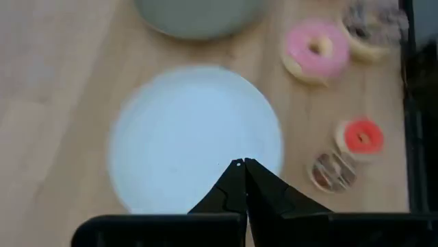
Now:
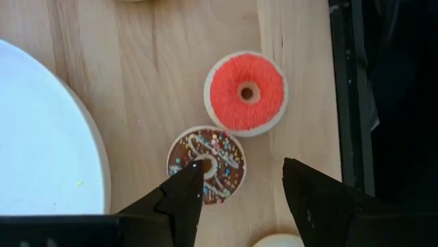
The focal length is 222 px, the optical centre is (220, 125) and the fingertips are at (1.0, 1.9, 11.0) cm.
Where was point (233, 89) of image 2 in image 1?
[356, 135]
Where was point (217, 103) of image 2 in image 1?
[347, 138]
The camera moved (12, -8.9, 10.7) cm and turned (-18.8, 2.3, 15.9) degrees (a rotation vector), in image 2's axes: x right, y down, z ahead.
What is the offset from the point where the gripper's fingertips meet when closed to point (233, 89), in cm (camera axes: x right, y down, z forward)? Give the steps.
In image 1: (356, 135)
Lens distortion: small
Corrected for the turn = (356, 135) rotated by (18.8, -2.3, -15.9) degrees = (340, 23)
Parallax in x = 340 - 233 = 107 px
Pixels from centre = 340 - 220 = 120 px
Depth = (focal length * move right - pixels from centre * move ahead) / parallax = (222 * 12 - 120 * 10.7) / 107 = (2664 - 1284) / 107 = 1380 / 107 = 12.9 cm
Right of the camera = (x - centre x) * depth / focal length = (233 - 220) * 12.9 / 222 = 0.8 cm
Down from the camera = (y - centre y) * depth / focal length = (89 - 125) * 12.9 / 222 = -2.1 cm
From the fingertips = (right, down, depth) - fingertips = (0.8, -2.1, 12.9) - (1.0, 1.9, 11.0) = (-0.2, -4.0, 1.9) cm
Between the fingers? no
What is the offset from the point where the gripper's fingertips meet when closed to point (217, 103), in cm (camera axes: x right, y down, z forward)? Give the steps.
In image 1: (347, 138)
Lens distortion: small
Corrected for the turn = (347, 138) rotated by (18.8, -2.3, -15.9) degrees = (331, 29)
Parallax in x = 331 - 217 = 114 px
Pixels from centre = 331 - 220 = 111 px
Depth = (focal length * move right - pixels from centre * move ahead) / parallax = (222 * 12 - 111 * 10.7) / 114 = (2664 - 1187.7) / 114 = 1476.3 / 114 = 12.9 cm
Right of the camera = (x - centre x) * depth / focal length = (217 - 220) * 12.9 / 222 = -0.2 cm
Down from the camera = (y - centre y) * depth / focal length = (103 - 125) * 12.9 / 222 = -1.3 cm
From the fingertips = (right, down, depth) - fingertips = (-0.2, -1.3, 12.9) - (1.0, 1.9, 11.0) = (-1.2, -3.2, 1.9) cm
Between the fingers? no
